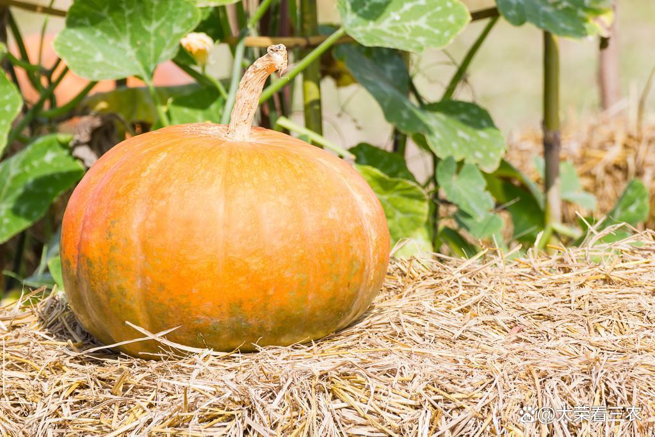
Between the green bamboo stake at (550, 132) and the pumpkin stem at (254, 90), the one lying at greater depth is the green bamboo stake.
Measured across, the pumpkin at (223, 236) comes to 0.30 m.
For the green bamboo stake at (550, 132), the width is 0.02 m.
